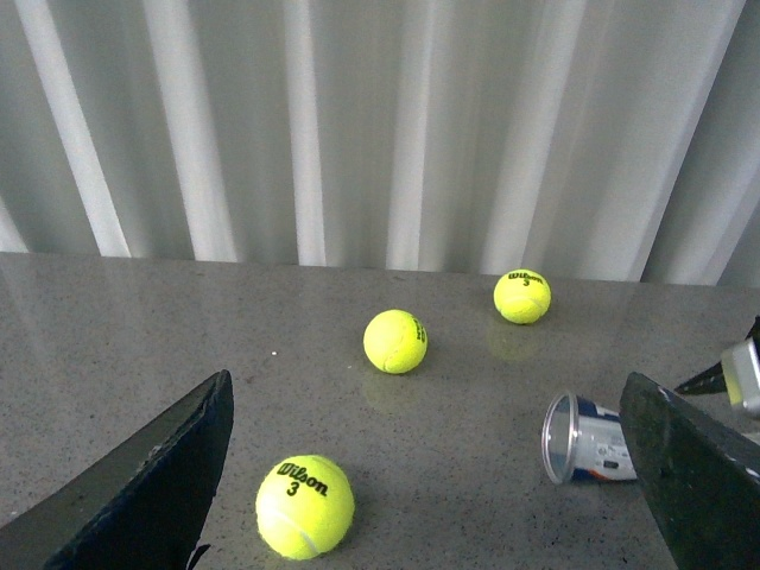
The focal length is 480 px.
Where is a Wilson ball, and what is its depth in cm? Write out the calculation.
Pixel: (304, 499)
Endpoints: (257, 514), (352, 500)
Size in the image = sqrt((352 - 257)^2 + (514 - 500)^2) = 96 px
True size ≈ 6.4 cm
Depth = focal length * true size / size in the image = 480 * 6.4 / 96 = 32.0 cm
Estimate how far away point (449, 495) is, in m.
0.386
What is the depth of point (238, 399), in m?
0.464
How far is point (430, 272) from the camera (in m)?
0.710
